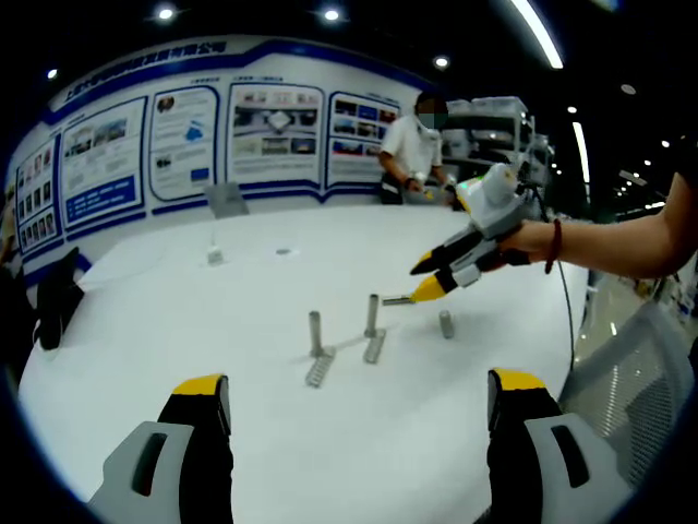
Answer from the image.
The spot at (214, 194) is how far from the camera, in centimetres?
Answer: Somewhere near 119.9 cm.
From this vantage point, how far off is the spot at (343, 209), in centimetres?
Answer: Its depth is about 119.1 cm.
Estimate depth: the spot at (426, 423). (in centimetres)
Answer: About 17.2 cm.
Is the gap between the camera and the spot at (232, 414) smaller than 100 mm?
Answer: No.
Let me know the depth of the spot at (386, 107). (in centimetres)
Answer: Approximately 229.1 cm.
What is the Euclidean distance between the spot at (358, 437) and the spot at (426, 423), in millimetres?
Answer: About 65 mm apart.
